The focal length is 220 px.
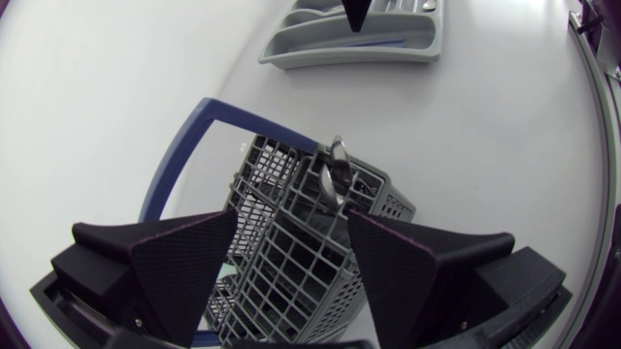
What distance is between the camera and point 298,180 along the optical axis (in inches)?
6.59

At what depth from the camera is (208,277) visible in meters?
0.07

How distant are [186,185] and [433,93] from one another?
0.66 m

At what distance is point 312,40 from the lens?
0.41 metres

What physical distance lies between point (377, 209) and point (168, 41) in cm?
70.7

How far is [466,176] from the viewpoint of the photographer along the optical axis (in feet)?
0.60

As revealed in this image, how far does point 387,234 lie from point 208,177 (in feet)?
1.74

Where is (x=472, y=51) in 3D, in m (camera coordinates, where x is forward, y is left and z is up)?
(0.205, -0.231, 0.144)

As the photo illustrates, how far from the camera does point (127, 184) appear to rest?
500mm

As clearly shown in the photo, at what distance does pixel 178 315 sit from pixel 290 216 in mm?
113

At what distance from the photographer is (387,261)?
62 millimetres

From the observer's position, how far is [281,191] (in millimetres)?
168

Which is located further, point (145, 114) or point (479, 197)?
point (145, 114)

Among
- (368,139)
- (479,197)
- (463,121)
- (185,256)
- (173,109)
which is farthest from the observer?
(173,109)

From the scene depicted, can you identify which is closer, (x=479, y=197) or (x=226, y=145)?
(x=479, y=197)

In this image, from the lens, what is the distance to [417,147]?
22.9 cm

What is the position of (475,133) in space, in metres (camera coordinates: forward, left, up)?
(0.185, -0.192, 0.027)

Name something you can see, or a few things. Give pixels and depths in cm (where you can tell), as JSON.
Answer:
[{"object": "metal utensil", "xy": [337, 174]}, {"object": "grey mesh cutlery basket", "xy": [281, 241]}, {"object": "blue handle", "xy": [179, 145], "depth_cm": 10.0}]
